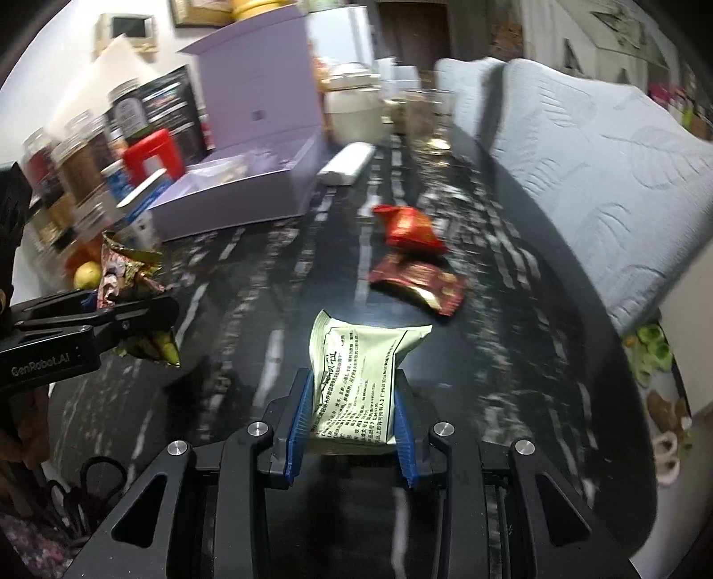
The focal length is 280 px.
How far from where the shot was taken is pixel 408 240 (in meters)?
0.194

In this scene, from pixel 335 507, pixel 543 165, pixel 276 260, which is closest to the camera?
pixel 335 507

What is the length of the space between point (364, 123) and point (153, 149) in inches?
13.66

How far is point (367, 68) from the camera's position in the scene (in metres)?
0.333

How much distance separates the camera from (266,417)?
8.3 centimetres

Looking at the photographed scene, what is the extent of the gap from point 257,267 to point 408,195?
18.3 cm

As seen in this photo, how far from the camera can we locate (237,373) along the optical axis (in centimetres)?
16.9

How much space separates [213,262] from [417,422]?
0.257 metres

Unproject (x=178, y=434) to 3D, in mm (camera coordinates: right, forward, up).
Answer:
(-115, 141, -86)

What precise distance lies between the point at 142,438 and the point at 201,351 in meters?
0.085

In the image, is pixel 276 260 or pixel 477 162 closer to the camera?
pixel 276 260

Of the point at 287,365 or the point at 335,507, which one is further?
the point at 287,365

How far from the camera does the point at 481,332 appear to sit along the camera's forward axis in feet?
0.539

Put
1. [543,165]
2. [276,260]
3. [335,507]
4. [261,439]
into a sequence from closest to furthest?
[261,439]
[335,507]
[276,260]
[543,165]

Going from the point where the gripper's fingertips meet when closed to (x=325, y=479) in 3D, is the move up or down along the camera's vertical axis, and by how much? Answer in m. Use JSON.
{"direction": "down", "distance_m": 0.053}

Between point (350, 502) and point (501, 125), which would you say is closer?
point (350, 502)

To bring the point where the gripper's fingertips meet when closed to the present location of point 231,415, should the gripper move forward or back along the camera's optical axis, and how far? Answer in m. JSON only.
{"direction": "forward", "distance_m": 0.019}

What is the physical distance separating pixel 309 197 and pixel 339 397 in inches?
10.58

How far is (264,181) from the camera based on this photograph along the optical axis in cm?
25.9

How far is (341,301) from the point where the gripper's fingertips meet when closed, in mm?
80

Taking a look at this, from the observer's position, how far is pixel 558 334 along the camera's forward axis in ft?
0.493

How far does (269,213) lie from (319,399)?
0.785 feet

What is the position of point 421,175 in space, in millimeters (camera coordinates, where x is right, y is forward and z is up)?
(93, 327, 170)

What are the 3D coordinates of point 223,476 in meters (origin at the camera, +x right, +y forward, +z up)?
(-0.032, 0.054, -0.043)

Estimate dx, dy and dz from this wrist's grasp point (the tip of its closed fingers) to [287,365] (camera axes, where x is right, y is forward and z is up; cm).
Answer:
(-4.1, 3.9, -0.2)

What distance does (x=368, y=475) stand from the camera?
0.389 ft

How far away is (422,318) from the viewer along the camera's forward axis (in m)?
0.178
